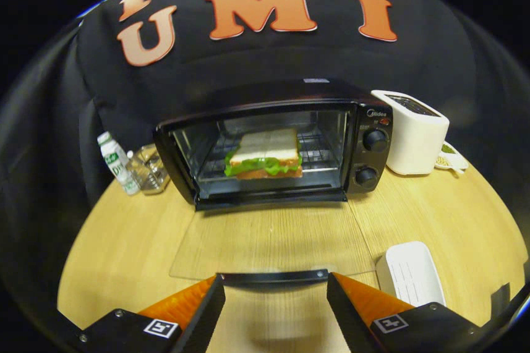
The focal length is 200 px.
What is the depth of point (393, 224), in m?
0.274
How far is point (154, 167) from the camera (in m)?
0.422
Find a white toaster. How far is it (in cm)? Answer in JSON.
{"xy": [413, 132], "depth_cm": 26.5}
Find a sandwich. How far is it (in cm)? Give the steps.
Location: (265, 154)
Endpoints: (231, 155), (299, 152)
Span in pixels = √((299 − 231)² + (155 − 152)²) = 68 px
Real span ≈ 9.5 cm
Depth = focal length × real span ÷ span in pixels = 200 × 9.5 ÷ 68 = 27.9 cm
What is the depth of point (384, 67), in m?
0.462
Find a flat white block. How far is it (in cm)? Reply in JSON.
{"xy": [410, 272], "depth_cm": 17.4}
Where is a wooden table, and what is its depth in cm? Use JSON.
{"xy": [130, 237], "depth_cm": 31.6}
